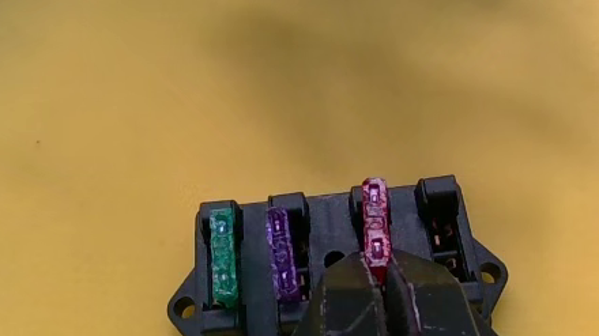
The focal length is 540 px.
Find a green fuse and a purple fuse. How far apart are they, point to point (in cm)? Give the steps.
Green fuse: at (222, 259), depth ≈ 12.2 cm
Purple fuse: at (283, 253), depth ≈ 12.3 cm
Offset in the image plane ≈ 1.4 cm
Depth offset = 12.3 - 12.2 = 0.1 cm
Distance = √(offset in the image plane² + depth offset²) = √(1.4² + 0.1²) = 1.4 cm
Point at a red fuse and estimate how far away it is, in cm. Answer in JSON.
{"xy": [372, 214], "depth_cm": 11.1}
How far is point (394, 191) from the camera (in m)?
0.136
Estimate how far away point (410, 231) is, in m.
0.131
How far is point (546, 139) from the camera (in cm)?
15.9
